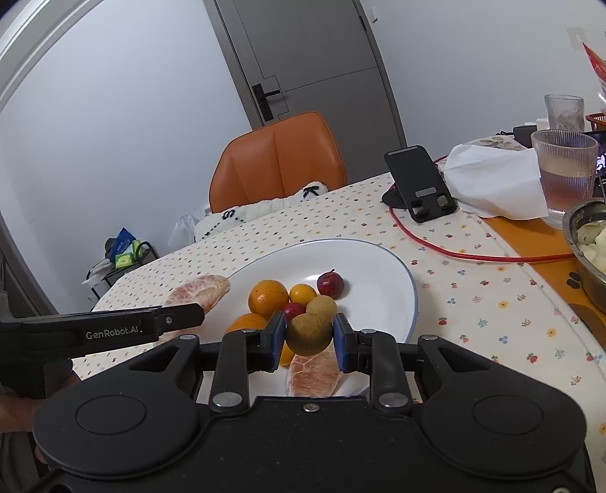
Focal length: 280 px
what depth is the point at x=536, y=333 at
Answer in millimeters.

It's roughly 149 mm from the lens.

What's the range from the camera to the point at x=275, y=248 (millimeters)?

I'd estimate 409 mm.

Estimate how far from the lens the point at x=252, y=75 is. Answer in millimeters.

About 1392 mm.

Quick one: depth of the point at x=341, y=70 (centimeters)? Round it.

Looks like 142 cm.

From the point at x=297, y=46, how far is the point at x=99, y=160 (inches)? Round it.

It's about 60 in.

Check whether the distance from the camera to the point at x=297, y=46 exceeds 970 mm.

yes

